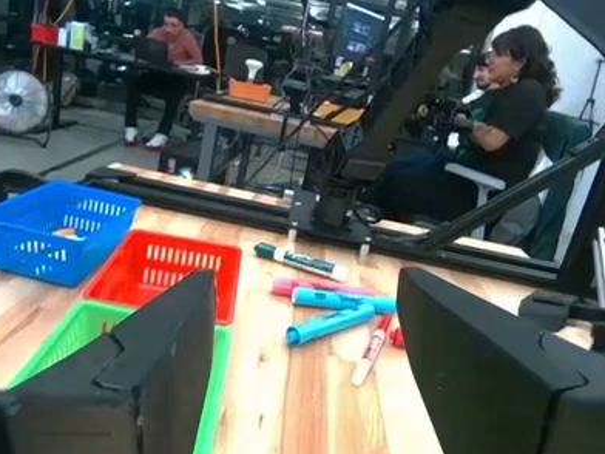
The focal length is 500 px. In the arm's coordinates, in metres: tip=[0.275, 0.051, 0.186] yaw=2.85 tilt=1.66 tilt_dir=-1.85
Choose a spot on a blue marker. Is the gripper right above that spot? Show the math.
Blue marker: pixel (304, 332)
Where the gripper would land: below the picture
Error right in the picture: about 0.049 m
Error up in the picture: about 0.319 m
Picture right, in the arm's axes = (cos(yaw), sin(yaw)) = (cos(2.85), sin(2.85)) = (-0.958, 0.287)
Picture up, in the arm's axes = (-sin(yaw), cos(yaw)) = (-0.287, -0.958)
Move = error right * picture right + error up * picture up = 0.049 * (-0.958, 0.287) + 0.319 * (-0.287, -0.958) = (-0.138, -0.292) m
New position = tip + move = (0.275, 0.051) + (-0.138, -0.292) = (0.137, -0.241) m
Length of the move = sqrt((-0.138)^2 + (-0.292)^2) = 0.323 m
Lined up (within 0.02 m)? 0.323 >= 0.02, so no
